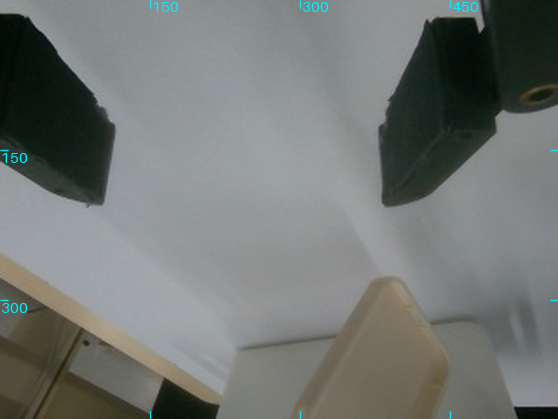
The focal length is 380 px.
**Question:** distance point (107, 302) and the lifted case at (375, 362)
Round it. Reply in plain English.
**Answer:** Approximately 30cm.

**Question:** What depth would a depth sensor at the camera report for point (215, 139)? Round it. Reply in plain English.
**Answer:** It's roughly 23cm from the lens.

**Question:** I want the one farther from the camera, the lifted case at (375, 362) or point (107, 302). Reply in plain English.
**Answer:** That would be point (107, 302).

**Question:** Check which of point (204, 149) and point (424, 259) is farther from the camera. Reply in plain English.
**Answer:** The more distant is point (424, 259).

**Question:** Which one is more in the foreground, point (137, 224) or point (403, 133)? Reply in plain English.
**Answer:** Point (403, 133) is in front.

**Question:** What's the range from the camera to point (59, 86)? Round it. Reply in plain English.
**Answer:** That's 8cm.

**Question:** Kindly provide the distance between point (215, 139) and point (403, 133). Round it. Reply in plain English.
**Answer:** Roughly 16cm.

